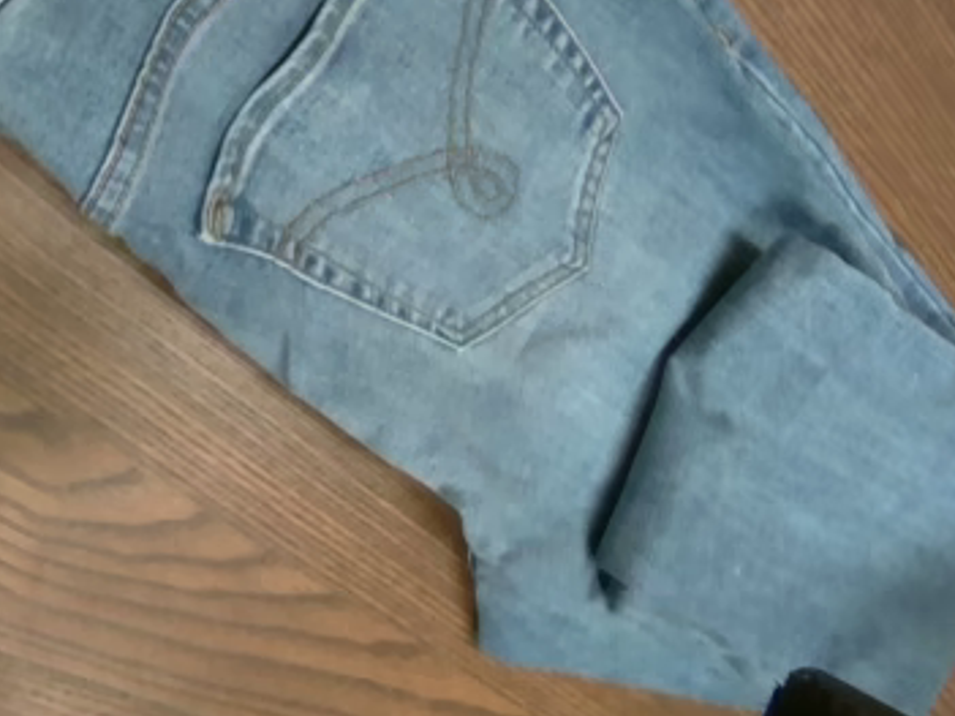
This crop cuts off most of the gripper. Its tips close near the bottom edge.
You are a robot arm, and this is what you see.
(1) What's the vertical misalignment between the gripper heading and the denim at (417, 112), seen in the wrist cam, in centimetres? Write numbers in words.
Solution: two centimetres up
(2) Please report the left/right offset of the back pocket at (406, 181) from the gripper. Use centimetres. Write numbers in words.
Solution: two centimetres to the right
(3) Quick check: fingertips to the denim at (417, 112), along the approach axis, how far, in centimetres? Write numbers in words.
Solution: twenty-six centimetres
(4) Can you confirm the denim at (417, 112) lies to the right of the end effector? Reply YES or NO.
Solution: YES
(5) Distance from the jaw tips to the back pocket at (406, 181) along the approach axis, in centimetres? Write numbers in words.
Solution: twenty-five centimetres
